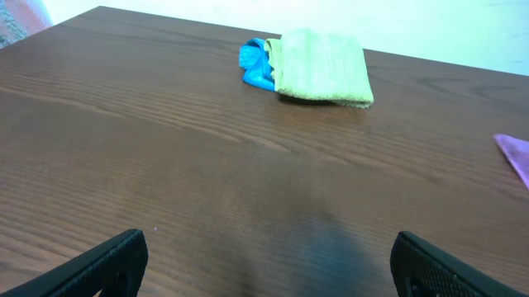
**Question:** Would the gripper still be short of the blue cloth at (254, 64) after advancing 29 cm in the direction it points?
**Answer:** yes

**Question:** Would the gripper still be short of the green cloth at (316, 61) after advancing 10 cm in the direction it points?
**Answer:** yes

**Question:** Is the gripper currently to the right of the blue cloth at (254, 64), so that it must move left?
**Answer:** yes

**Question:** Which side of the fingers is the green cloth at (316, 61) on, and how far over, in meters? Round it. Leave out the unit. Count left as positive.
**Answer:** -0.07

